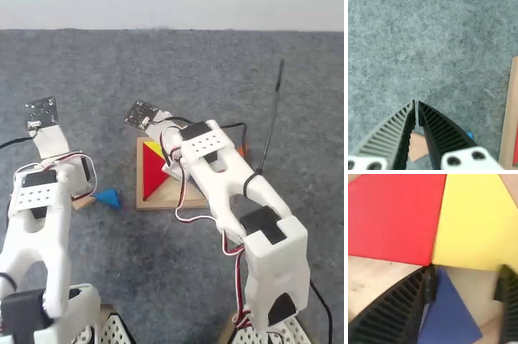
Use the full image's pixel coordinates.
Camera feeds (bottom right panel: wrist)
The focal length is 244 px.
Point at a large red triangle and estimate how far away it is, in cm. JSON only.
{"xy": [380, 217], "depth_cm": 10.9}
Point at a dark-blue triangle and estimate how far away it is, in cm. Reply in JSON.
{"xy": [445, 320], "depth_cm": 13.3}
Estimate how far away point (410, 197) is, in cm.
10.8
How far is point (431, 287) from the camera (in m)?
0.112
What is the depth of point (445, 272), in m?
0.126
